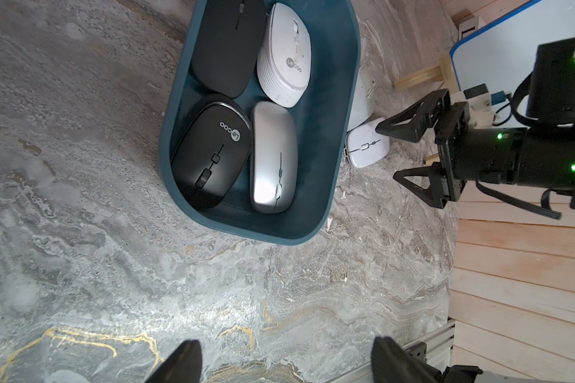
[request] For the fingers to point straight at the logo, how much horizontal and vertical travel is needed? A rough figure will do.
[reply] 44 mm left; 43 mm up
[request] Would you say the ribbed white mouse at pixel (283, 55) is less than 490 mm from the gripper's fingertips? Yes or no?
[reply] yes
[request] Is the matt black mouse at pixel (226, 39) on the gripper's line, within 50 mm? Yes or no?
[reply] no
[request] how much to nudge the hand left or right for the silver mouse at pixel (272, 157)
A rough figure will do.
[reply] 14 mm left
[request] Say whether I should move up or down, in my camera's view, to point at the silver mouse at pixel (272, 157).
[reply] up
[request] Would the hand remain short of the silver mouse at pixel (272, 157) following a 100 mm forward move along its axis? Yes or no?
[reply] yes
[request] What's the camera's distance to the matt black mouse at pixel (226, 39)? A rough figure will do.
[reply] 214 mm
